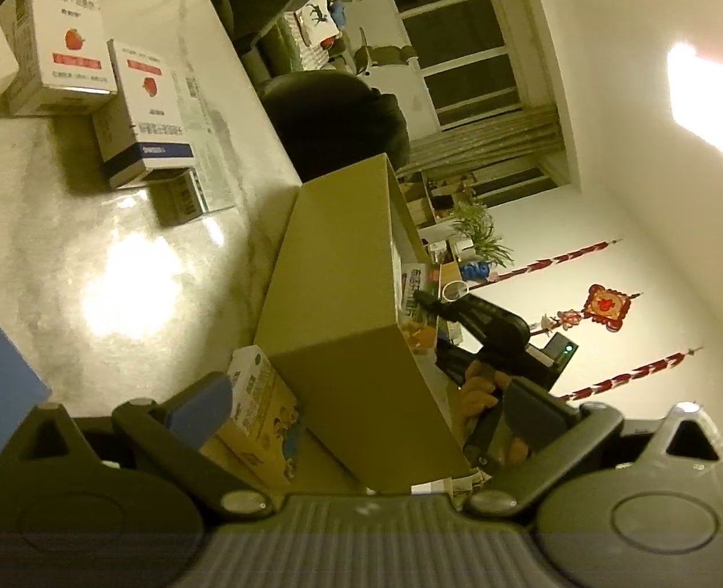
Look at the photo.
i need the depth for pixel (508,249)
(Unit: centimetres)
369.0
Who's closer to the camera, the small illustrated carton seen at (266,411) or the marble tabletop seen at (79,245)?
marble tabletop
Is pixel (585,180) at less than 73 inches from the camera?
No.
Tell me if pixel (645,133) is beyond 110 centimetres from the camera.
Yes.
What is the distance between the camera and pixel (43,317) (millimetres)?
149
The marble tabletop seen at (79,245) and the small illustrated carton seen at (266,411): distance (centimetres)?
15.8
